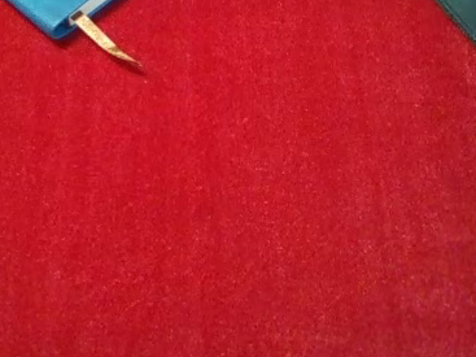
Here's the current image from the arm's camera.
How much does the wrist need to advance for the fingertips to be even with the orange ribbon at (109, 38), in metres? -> I'd say 0.282 metres.
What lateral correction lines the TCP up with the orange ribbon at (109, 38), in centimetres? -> It comes to 2.7 centimetres left.
